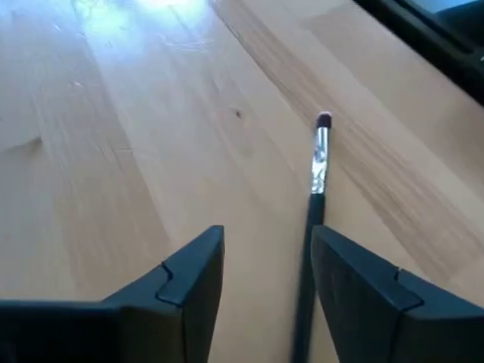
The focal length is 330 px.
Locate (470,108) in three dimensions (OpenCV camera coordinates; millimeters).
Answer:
(133, -43, 193)

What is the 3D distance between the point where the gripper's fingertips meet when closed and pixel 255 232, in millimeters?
50

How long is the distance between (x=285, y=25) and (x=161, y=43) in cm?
9.1

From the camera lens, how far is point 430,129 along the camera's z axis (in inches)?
7.36

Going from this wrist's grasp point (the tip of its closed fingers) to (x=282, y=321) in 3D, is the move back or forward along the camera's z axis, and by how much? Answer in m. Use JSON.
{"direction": "forward", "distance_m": 0.028}

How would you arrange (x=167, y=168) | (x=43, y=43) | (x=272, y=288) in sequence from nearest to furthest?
(x=272, y=288), (x=167, y=168), (x=43, y=43)

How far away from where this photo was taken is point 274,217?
6.41 inches

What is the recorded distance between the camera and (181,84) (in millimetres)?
214

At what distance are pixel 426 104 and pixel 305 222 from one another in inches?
4.30

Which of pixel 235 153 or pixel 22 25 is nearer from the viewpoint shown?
pixel 235 153

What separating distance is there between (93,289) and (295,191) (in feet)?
0.356

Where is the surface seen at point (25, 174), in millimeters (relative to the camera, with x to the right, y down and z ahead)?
(-124, -4, 182)

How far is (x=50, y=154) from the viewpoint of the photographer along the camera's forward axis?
189mm

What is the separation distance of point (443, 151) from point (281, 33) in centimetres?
13.4

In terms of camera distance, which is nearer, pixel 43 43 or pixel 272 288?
pixel 272 288

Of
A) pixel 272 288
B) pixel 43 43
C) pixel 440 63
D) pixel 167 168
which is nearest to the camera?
pixel 272 288

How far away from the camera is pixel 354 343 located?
74mm

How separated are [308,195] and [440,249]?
64 mm

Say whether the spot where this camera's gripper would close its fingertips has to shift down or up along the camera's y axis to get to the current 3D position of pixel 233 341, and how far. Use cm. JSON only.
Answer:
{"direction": "down", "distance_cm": 4.6}

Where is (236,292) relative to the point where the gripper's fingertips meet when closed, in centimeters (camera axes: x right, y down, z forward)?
(-1.0, 2.9, 3.5)

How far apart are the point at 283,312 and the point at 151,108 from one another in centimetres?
14.3

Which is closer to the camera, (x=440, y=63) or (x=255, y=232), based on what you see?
(x=255, y=232)

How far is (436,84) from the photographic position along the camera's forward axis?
204 mm

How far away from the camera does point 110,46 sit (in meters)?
0.239

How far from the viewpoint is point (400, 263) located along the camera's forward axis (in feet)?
0.486

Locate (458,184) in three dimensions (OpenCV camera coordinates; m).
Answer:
(0.110, 0.002, 0.168)

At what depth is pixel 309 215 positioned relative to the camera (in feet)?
0.529
